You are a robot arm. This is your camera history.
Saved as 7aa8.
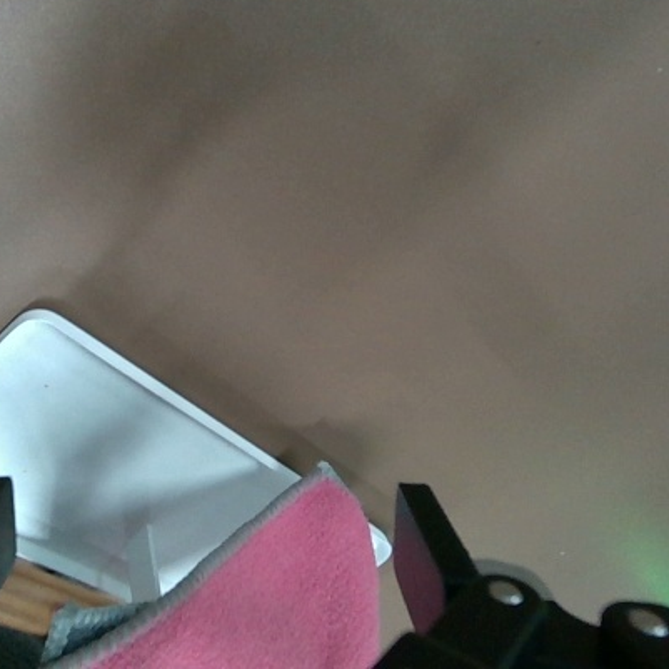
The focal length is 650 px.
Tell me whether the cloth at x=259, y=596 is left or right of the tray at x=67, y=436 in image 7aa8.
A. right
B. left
A
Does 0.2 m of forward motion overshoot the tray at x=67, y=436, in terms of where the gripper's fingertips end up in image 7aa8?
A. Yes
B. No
A
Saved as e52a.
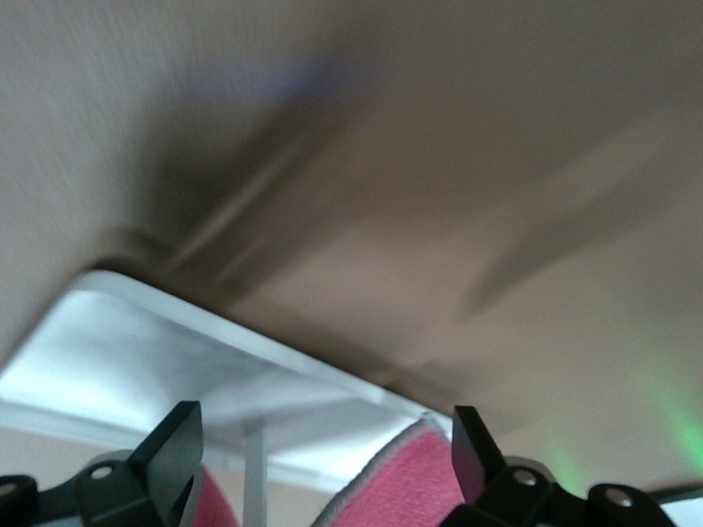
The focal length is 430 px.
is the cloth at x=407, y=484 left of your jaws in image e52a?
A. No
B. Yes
A
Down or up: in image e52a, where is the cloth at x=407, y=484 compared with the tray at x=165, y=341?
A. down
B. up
A
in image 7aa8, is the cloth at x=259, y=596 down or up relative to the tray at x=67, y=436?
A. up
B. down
B
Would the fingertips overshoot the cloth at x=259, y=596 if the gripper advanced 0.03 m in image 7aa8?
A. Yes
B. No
B
